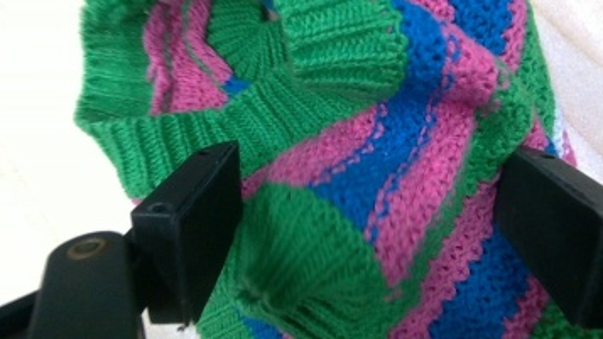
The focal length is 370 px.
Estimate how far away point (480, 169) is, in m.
0.08
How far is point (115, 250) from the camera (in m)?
0.06
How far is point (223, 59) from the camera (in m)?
0.10
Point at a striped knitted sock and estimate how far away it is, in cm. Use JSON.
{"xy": [365, 71], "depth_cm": 7.6}
